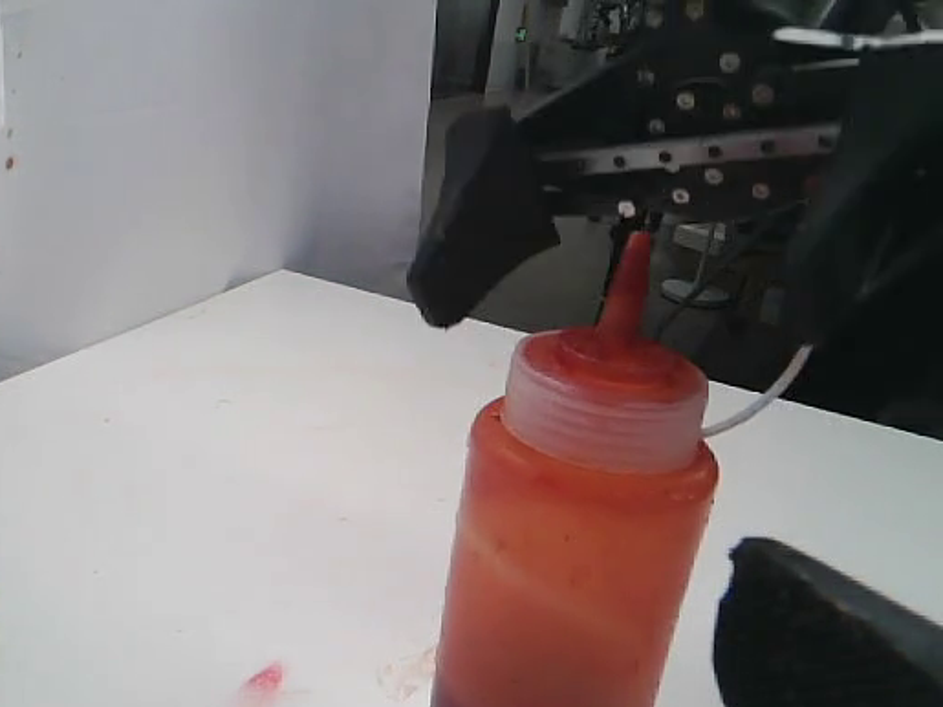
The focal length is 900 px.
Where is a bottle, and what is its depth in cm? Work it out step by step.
Position in the image: (568, 625)
Edge pixels: (455, 537), (688, 575)
Span in the image = sqrt((688 - 455)**2 + (575 - 537)**2) = 236 px
Real span ~ 6.8 cm
Depth = focal length * real span / span in the image = 900 * 6.8 / 236 = 25.9 cm
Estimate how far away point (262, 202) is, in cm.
79.6
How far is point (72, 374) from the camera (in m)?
0.630
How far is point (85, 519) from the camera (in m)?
0.475
